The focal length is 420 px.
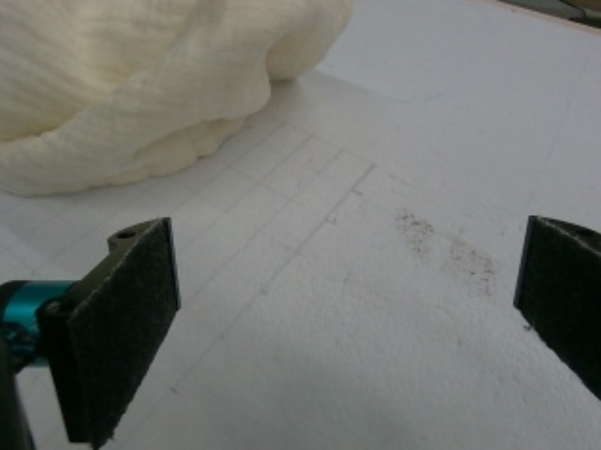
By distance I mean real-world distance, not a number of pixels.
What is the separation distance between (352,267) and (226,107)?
0.084 m

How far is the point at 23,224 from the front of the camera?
18.1cm

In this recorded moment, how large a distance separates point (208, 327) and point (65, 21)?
0.487ft

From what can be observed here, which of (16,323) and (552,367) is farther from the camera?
(552,367)

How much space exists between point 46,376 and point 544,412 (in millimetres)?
164

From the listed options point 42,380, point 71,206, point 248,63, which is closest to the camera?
point 42,380

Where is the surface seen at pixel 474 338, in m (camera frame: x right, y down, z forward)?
(0.065, 0.043, 0.155)

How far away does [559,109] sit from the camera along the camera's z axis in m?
0.260

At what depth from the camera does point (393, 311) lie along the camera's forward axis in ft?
0.528

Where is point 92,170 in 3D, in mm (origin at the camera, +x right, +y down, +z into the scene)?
(-91, -24, 182)

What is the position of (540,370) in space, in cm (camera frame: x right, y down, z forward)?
(8.6, 5.2, 14.7)

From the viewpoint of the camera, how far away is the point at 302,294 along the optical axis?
16.4 centimetres

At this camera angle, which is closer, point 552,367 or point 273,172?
point 552,367

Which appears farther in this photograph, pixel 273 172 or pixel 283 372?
pixel 273 172

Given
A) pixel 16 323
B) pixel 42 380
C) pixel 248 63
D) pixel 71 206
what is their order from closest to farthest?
1. pixel 16 323
2. pixel 42 380
3. pixel 248 63
4. pixel 71 206

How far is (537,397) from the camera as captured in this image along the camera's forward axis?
141 mm

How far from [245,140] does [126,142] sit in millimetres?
70

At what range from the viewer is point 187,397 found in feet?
0.448

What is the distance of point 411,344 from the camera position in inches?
5.99

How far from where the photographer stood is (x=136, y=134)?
6.61 inches

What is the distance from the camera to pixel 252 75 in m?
0.165

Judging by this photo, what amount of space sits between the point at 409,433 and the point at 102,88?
19.0cm

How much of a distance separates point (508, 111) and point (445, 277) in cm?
14.2
